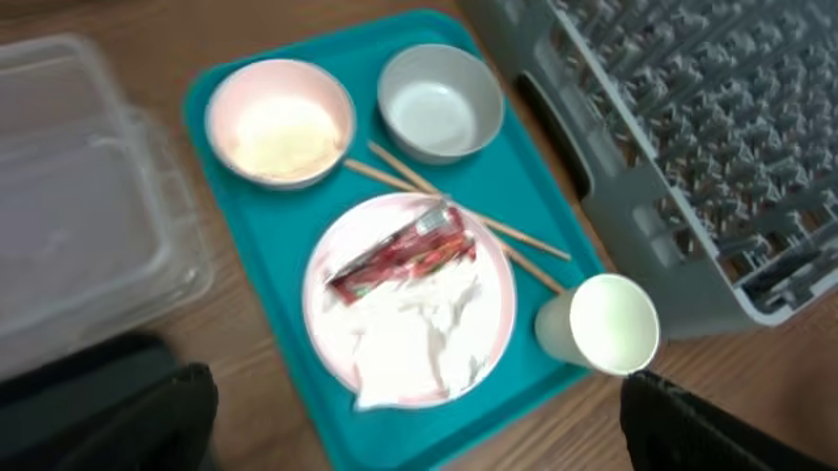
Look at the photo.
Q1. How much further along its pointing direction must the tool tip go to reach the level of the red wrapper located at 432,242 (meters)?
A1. 0.261 meters

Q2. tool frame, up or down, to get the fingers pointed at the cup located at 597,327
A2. down

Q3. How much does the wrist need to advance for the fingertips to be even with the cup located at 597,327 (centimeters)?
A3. 19.5 centimeters

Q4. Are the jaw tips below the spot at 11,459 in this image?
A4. no

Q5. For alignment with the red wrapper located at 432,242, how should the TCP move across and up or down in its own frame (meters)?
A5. 0.011 meters to the right, 0.096 meters down

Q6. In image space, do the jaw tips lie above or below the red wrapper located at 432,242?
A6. below

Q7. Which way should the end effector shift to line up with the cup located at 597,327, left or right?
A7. right

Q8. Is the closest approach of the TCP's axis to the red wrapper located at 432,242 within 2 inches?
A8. no

